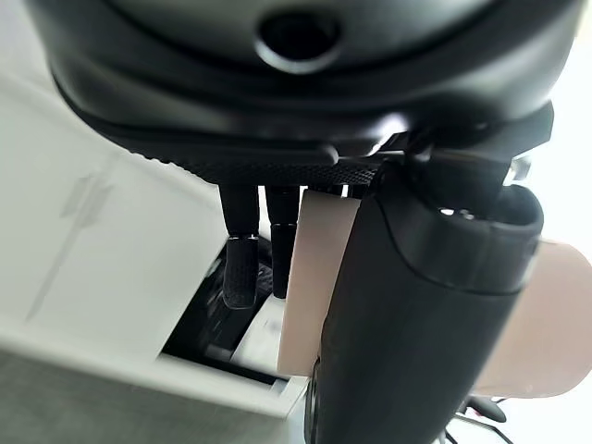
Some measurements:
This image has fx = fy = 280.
Answer this for the image: pixel (150,386) closer to the camera than pixel (67,116)?
No.
how far between pixel (517,344) and pixel (563,289)
Report lengths in cm.
2.6 cm.
From the camera, how far is pixel (517,344)? Report lengths in cm.
10.1 cm.
Less than 40 cm from the camera: is that where pixel (111,220) is?
No.
Looking at this photo, what's the depth of pixel (523,319)? Report lengths in cm.
10.0 cm.
Find the depth of pixel (349,347). Report lengths in cm.
6.8 cm.
